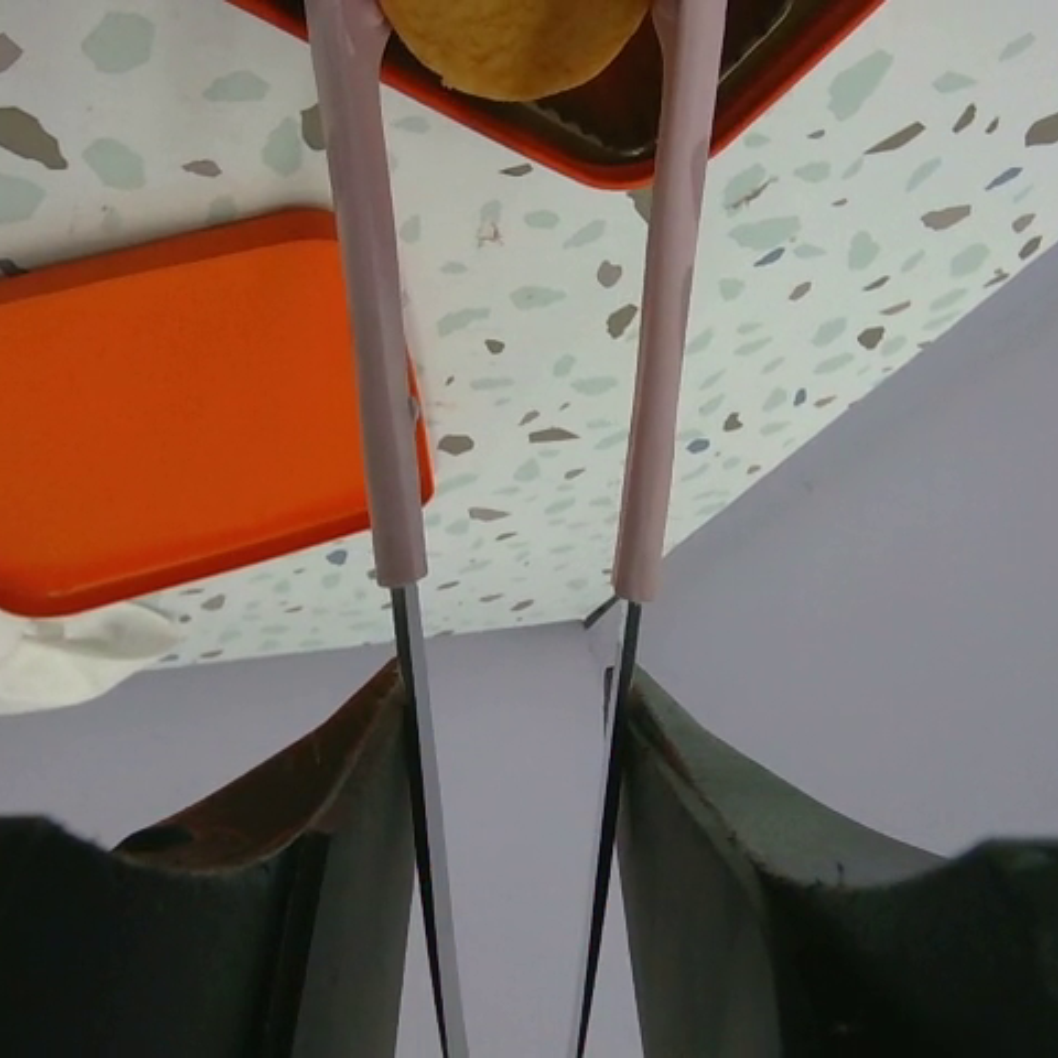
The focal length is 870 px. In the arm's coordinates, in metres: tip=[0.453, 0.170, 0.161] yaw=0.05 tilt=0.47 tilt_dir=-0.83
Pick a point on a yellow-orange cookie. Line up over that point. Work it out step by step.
Yellow-orange cookie: pixel (510, 42)
Spot straight below the gripper: (327, 63)
Gap right in the picture ≈ 0.024 m
Gap up in the picture ≈ 0.052 m
Picture right, in the arm's axes = (cos(yaw), sin(yaw)) = (cos(0.05), sin(0.05)) = (0.999, 0.050)
Picture up, in the arm's axes = (-sin(yaw), cos(yaw)) = (-0.050, 0.999)
Move = gap right × picture right + gap up × picture up = 0.024 × (0.999, 0.050) + 0.052 × (-0.050, 0.999) = (0.021, 0.053) m
New position = tip + move = (0.453, 0.170) + (0.021, 0.053) = (0.474, 0.223) m
Length of the move = √(0.021² + 0.053²) = 0.057 m
Lined up already (within 0.02 m)? 0.057 ≥ 0.02, so no
